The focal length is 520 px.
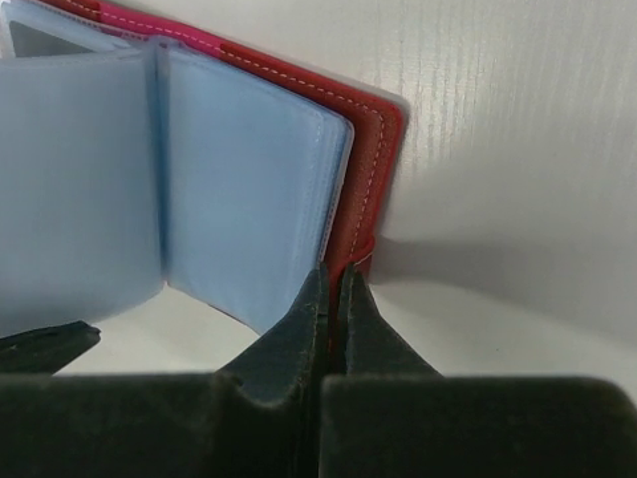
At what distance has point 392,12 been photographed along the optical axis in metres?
0.122

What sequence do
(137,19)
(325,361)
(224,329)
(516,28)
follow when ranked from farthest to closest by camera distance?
(224,329), (137,19), (516,28), (325,361)

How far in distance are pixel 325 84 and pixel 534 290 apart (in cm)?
7.9

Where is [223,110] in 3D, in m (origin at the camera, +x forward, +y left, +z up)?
(0.150, 0.027, 0.037)

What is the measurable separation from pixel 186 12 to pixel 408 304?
0.110 meters

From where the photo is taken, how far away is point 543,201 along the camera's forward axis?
0.125 metres

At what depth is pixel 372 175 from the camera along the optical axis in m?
0.143

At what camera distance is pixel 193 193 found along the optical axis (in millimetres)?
171

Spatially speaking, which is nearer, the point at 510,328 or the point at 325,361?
the point at 325,361

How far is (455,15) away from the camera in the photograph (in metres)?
0.115

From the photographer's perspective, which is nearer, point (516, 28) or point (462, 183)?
point (516, 28)

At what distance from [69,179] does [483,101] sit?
116mm

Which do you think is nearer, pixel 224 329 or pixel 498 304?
pixel 498 304

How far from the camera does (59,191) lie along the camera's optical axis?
153mm

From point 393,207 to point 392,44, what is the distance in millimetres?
45

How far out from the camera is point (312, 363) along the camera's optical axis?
85 millimetres

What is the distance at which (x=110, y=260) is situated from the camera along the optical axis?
174 mm

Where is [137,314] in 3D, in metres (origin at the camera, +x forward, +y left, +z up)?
(0.248, 0.083, -0.034)

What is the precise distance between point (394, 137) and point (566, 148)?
43 millimetres

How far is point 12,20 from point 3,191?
2.55 inches

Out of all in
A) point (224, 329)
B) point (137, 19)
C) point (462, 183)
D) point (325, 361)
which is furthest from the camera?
point (224, 329)

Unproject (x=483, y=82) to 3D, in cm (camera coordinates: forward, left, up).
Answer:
(11.9, -3.9, 3.7)

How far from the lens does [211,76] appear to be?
14.8 cm
